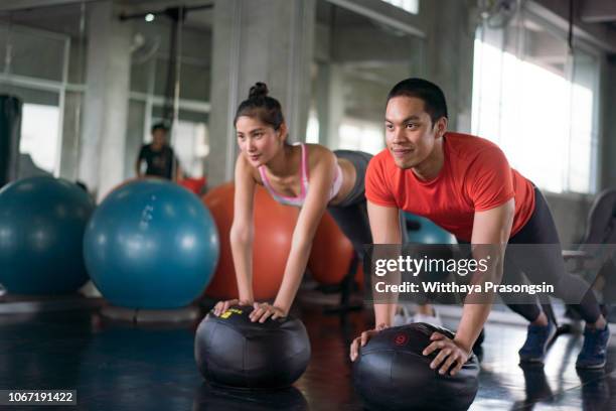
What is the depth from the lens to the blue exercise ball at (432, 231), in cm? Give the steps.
Edge pixels: (406, 233), (454, 237)
Actual span across the view ≈ 35.1 cm
Apparent span = √((454 - 406)² + (237 - 233)²) = 48 px
Focal length ≈ 750 px
Distance = focal length · actual span / apparent span = 750 · 35.1 / 48 = 548.4 cm
